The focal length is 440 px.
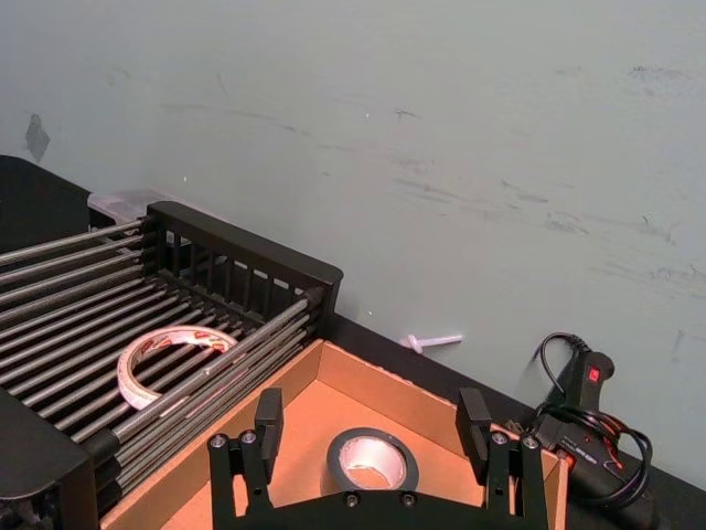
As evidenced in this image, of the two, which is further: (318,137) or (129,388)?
(318,137)

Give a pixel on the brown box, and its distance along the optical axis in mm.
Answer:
(310, 424), 331 mm

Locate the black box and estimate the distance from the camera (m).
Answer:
(248, 244), 0.397 m

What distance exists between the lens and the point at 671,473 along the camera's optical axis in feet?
1.199

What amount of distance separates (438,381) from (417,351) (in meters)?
0.041

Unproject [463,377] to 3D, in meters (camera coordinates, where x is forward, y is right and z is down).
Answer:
(0.429, 0.107, 0.104)

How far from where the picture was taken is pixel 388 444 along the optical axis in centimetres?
29.3

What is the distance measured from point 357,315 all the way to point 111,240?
0.834 feet

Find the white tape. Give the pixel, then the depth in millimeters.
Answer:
(171,358), 353 millimeters

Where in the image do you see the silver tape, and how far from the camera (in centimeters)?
(372, 457), 29.8 centimeters

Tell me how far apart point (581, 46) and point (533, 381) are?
281 mm

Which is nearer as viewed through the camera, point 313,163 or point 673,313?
point 673,313

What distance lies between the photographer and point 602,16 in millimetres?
305

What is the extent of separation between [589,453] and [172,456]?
280mm

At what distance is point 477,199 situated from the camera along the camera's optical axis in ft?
1.251

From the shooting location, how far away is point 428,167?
1.293 feet

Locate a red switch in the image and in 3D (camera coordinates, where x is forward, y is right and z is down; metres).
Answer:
(594, 374), at (0.342, 0.189, 0.082)

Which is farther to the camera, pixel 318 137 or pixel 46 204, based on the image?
pixel 46 204

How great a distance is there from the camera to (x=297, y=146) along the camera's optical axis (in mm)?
457

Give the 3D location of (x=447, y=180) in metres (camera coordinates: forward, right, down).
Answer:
(0.389, 0.082, -0.082)

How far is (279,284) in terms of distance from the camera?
39.9 cm

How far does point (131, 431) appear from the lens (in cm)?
20.5
